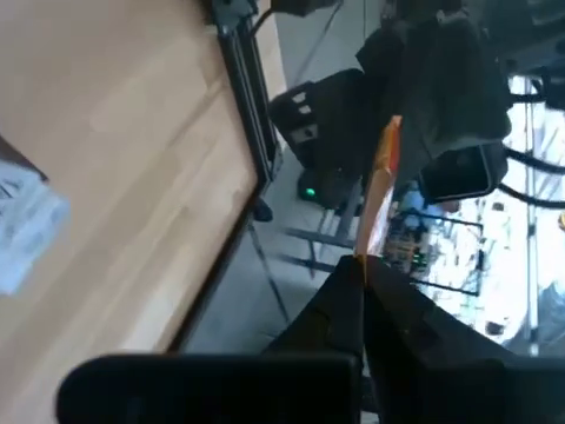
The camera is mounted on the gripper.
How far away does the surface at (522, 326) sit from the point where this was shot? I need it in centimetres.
375.3 cm
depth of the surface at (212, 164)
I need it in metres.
0.600 m
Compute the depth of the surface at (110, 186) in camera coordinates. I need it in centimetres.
41.5 cm
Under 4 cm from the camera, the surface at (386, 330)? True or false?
False
